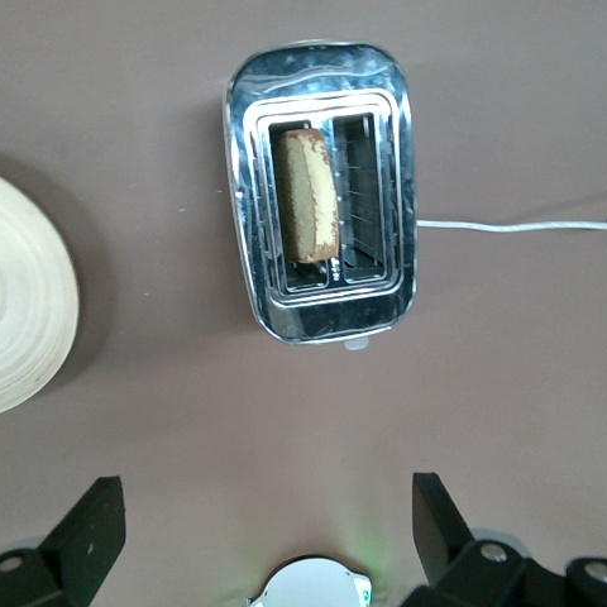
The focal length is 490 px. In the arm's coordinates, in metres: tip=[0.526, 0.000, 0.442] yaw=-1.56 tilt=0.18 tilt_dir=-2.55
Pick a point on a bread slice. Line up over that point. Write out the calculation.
Bread slice: at (305, 182)
Where the gripper would land: (253, 293)
Offset right in the picture ≈ 0.042 m
Offset up in the picture ≈ 0.093 m
Picture right, in the arm's axes = (cos(yaw), sin(yaw)) = (cos(-1.56), sin(-1.56)) = (0.011, -1.000)
Picture up, in the arm's axes = (-sin(yaw), cos(yaw)) = (1.000, 0.011)
Move = offset right × picture right + offset up × picture up = 0.042 × (0.011, -1.000) + 0.093 × (1.000, 0.011) = (0.093, -0.041) m
Target = tip + move = (0.526, 0.000) + (0.093, -0.041) = (0.619, -0.041) m
Distance to move = √(0.093² + (-0.041)²) = 0.102 m
Lined up to begin with (within 0.02 m)? 0.102 ≥ 0.02, so no
